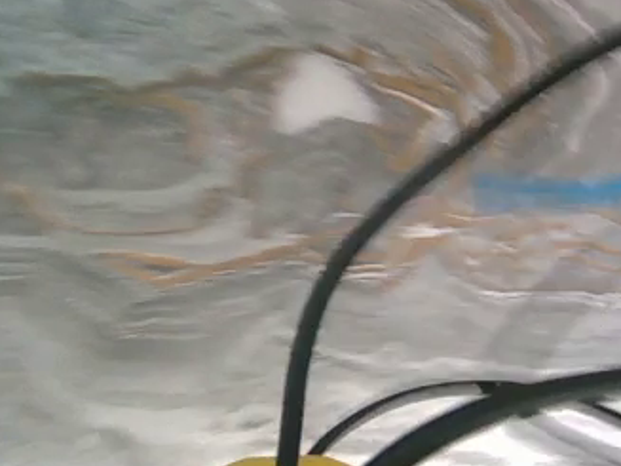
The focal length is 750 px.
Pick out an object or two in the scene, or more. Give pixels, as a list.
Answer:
- black cable (299,371)

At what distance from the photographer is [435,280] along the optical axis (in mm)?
163

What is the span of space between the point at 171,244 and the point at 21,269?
3.3 cm

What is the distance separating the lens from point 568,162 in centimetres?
16.6

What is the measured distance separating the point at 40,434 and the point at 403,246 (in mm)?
87

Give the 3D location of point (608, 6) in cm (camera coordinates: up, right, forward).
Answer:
(5.1, 6.7, 16.9)

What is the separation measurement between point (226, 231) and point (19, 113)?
0.053m

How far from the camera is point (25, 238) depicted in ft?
0.522

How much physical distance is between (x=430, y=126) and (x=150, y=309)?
73mm

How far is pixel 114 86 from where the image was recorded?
162 millimetres

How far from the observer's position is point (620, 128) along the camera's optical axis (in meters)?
0.167

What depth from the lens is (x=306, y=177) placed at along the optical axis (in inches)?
6.42

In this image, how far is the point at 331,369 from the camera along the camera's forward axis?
0.160 metres

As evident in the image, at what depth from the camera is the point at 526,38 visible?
0.551ft

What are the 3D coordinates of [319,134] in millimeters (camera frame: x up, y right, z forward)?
(22, 2, 164)
